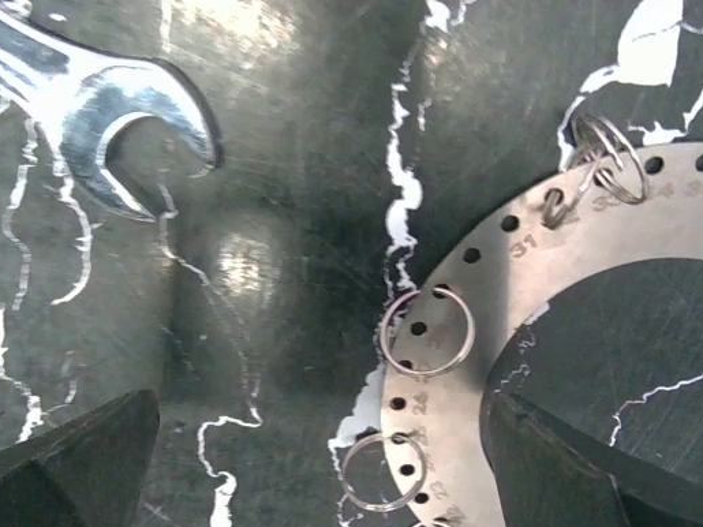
To approach the slim silver wrench at (85, 92) from its side facing away from the gripper, should you come in from the right or left, in the camera's view?
Options: right | left
left
Nudging the slim silver wrench at (85, 92) so it sits nearer the image's vertical centre line means moving it which way, left or right?
Options: right | left
right
